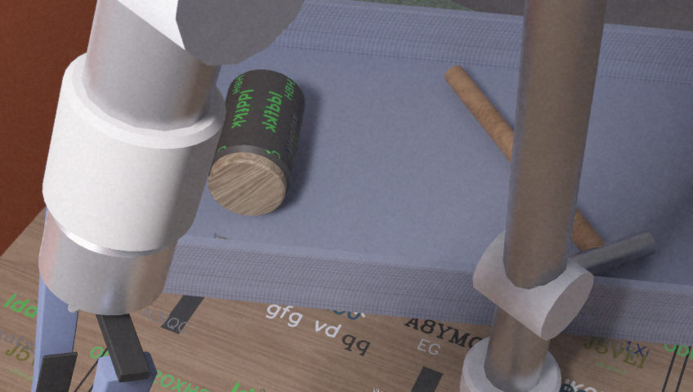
(1) Camera-to-jar located at (257, 143) range, in millimeters? Digits only.
Solution: 1199
(2) In this picture, how far from the camera is the spot at pixel (267, 229), in millimeters? Digits only.
Solution: 1231
(3) Where along the depth axis is the spot at pixel (76, 64), counting from the camera, in millimeters? Digits only.
Solution: 477
